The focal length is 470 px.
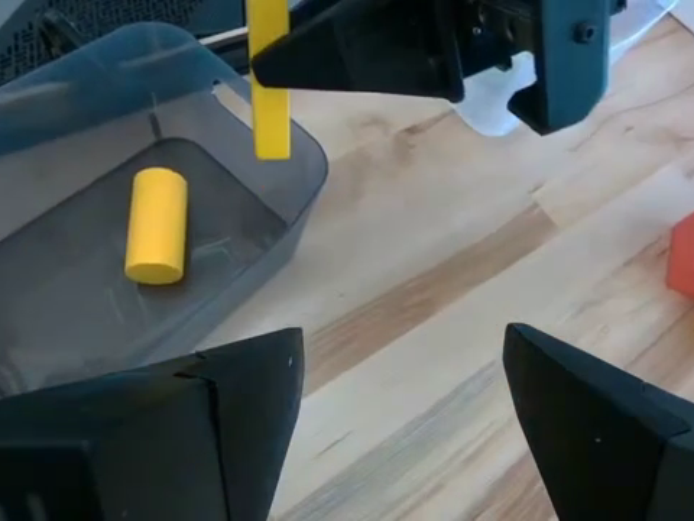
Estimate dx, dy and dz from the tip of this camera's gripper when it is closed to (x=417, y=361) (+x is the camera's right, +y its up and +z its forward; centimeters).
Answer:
(3.0, -4.1, 17.7)

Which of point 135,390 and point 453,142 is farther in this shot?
point 453,142

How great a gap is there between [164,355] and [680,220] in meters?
0.388

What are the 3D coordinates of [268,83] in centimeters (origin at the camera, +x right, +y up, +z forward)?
(-3.1, 7.0, 18.8)

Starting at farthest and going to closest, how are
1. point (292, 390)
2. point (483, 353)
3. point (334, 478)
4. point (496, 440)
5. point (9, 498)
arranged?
point (483, 353)
point (496, 440)
point (334, 478)
point (292, 390)
point (9, 498)

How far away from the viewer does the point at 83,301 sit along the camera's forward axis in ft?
0.874

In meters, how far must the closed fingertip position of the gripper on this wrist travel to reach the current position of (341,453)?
0.172

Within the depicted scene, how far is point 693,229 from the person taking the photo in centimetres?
34.1

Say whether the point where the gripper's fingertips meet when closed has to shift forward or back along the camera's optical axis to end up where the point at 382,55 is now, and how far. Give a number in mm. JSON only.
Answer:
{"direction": "forward", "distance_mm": 69}

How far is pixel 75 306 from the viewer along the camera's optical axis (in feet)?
0.867

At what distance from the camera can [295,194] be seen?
316 millimetres

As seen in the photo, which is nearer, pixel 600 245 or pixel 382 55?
pixel 382 55

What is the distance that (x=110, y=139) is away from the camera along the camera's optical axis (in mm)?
310

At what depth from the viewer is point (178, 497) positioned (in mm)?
51

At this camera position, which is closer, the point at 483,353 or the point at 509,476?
the point at 509,476

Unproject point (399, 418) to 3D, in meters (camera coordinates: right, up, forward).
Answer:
(0.031, -0.092, 0.269)

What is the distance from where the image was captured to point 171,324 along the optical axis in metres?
0.269

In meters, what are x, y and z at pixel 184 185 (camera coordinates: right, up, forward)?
(-0.097, 0.044, 0.283)

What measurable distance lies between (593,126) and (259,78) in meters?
0.331

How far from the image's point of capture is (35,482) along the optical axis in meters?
0.036

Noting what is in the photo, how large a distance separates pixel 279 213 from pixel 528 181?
0.638 feet

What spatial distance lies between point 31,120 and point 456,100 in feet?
0.851

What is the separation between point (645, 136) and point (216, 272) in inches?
15.12

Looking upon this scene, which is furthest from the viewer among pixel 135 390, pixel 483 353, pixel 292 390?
pixel 483 353

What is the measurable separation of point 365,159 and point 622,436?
0.973 feet

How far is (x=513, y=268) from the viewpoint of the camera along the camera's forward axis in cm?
32.6

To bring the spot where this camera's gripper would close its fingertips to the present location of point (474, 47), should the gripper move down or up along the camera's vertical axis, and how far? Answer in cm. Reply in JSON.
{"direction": "up", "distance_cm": 9.7}
